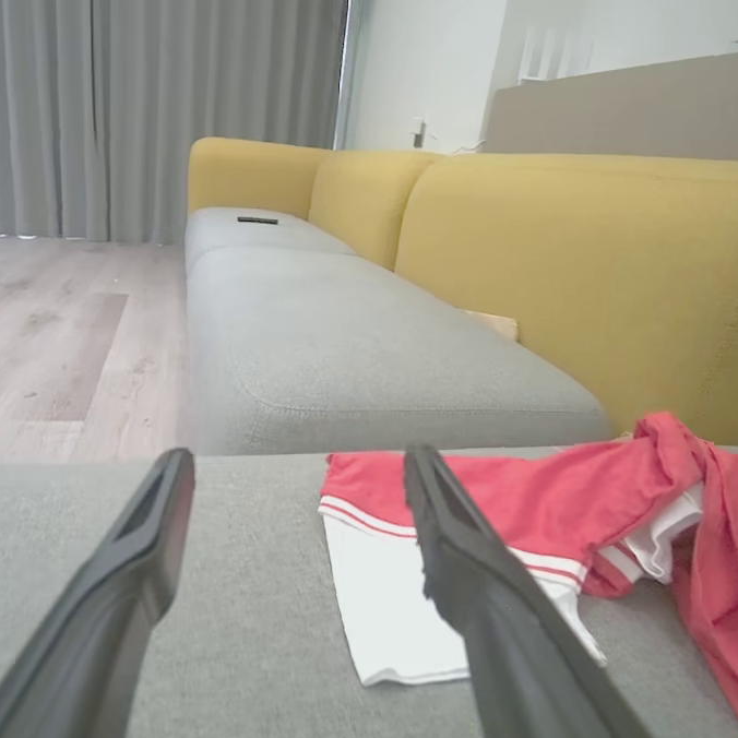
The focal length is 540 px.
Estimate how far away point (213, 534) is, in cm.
33.9
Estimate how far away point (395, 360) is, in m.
0.741
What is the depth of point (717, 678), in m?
0.265
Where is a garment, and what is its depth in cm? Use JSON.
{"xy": [656, 506], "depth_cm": 30.0}
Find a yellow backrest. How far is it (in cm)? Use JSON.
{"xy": [700, 280], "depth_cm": 68.4}
